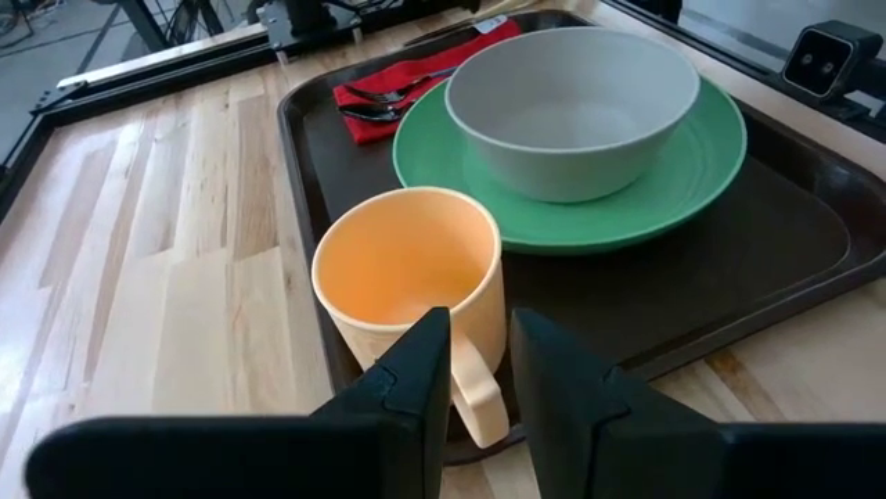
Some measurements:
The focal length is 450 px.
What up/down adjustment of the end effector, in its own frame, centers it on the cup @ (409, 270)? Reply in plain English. It's 1.7 inches down.
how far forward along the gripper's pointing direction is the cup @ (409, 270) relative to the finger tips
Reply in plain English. 5.7 inches more.
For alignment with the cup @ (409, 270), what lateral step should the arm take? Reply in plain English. That's 1.3 inches left.
